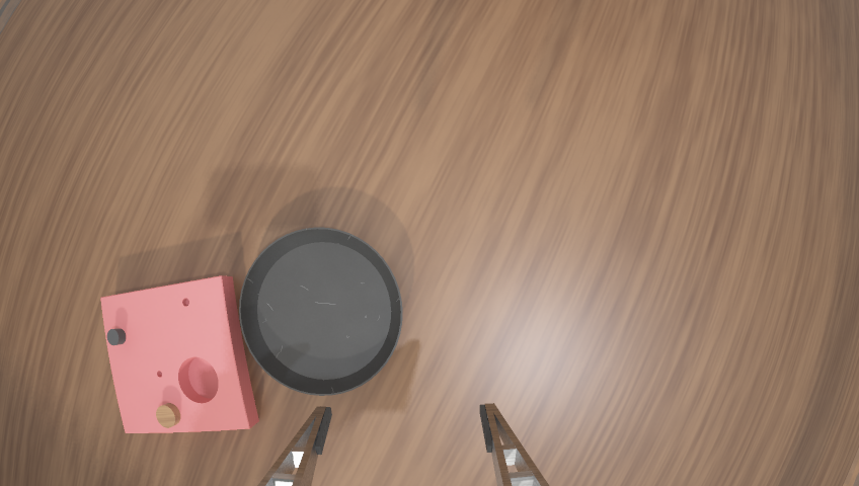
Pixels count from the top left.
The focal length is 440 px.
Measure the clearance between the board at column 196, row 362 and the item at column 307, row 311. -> 0.7 centimetres.
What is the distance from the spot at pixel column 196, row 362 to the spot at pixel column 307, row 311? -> 8.7 centimetres.
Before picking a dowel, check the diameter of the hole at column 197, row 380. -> 3.0 centimetres.
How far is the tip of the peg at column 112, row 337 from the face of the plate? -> 0.8 centimetres.
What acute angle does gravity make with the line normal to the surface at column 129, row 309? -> 0 degrees.
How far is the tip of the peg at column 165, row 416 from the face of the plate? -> 0.7 centimetres.
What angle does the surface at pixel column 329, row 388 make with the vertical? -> 27 degrees.
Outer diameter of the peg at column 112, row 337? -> 1.1 centimetres.
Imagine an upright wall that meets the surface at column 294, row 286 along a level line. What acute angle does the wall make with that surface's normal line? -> 0 degrees.
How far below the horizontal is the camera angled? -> 84 degrees.
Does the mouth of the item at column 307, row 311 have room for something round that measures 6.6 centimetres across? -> Yes.
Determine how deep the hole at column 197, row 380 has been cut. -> 1.4 centimetres.
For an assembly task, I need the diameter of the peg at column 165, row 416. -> 1.5 centimetres.
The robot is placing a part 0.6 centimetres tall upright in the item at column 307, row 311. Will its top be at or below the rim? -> Yes.
